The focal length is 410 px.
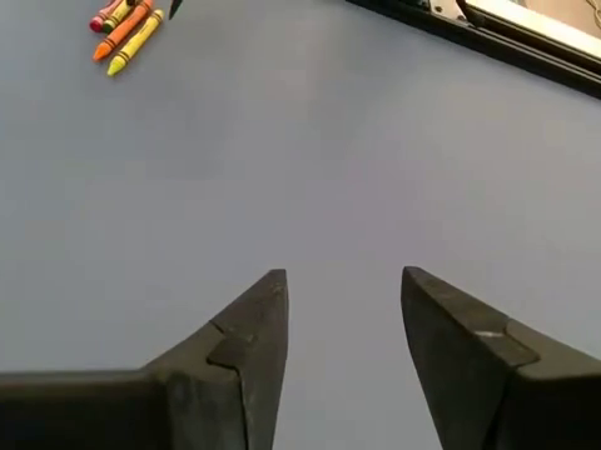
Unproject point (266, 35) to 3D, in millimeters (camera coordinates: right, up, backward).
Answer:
(-33, 179, -381)

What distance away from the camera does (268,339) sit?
7.7cm

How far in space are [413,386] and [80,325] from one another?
0.187 meters

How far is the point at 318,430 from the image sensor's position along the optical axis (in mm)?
212

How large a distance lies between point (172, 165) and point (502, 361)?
0.249 meters

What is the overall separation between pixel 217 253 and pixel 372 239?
0.110 metres

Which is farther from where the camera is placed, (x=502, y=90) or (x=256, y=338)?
(x=502, y=90)

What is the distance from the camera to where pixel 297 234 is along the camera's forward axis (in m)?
0.273

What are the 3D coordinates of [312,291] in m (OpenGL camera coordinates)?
(0.007, -0.042, -0.254)

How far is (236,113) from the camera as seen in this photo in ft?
1.038

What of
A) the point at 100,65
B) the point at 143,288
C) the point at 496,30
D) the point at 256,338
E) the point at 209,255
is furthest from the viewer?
the point at 496,30

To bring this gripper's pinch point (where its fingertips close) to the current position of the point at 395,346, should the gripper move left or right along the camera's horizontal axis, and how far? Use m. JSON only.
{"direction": "right", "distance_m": 0.047}

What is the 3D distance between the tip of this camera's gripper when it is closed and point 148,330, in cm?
14.4

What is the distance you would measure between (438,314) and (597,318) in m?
0.316

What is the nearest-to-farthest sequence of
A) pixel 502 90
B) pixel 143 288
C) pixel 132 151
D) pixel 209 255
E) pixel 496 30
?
1. pixel 143 288
2. pixel 209 255
3. pixel 132 151
4. pixel 502 90
5. pixel 496 30

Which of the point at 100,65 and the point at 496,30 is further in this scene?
the point at 496,30

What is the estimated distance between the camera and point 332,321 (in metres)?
0.247

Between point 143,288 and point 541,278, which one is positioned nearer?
point 143,288

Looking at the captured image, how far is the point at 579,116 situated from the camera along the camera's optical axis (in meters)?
0.482

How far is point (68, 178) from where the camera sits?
246 mm

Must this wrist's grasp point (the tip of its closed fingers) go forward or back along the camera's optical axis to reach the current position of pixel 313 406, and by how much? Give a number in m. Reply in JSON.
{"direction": "forward", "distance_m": 0.108}

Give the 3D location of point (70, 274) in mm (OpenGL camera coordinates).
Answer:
(-123, -26, -217)

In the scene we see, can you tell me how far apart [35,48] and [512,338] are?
351 millimetres

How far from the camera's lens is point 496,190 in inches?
14.16

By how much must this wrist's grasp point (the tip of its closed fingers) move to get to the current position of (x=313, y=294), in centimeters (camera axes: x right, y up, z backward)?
(-0.3, -2.5, -14.4)

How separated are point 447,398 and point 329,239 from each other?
202 millimetres

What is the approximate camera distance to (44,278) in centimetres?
21.2
